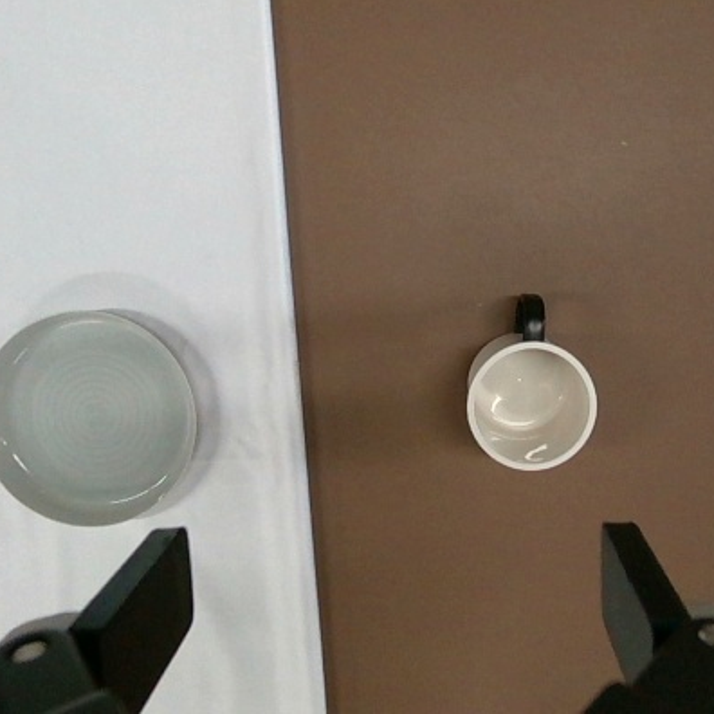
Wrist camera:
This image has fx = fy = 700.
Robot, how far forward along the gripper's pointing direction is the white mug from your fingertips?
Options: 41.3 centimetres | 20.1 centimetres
41.3 centimetres
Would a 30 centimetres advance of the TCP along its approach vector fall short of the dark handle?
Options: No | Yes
Yes
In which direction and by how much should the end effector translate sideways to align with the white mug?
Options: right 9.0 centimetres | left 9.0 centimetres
right 9.0 centimetres
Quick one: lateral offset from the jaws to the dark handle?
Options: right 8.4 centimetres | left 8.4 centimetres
right 8.4 centimetres
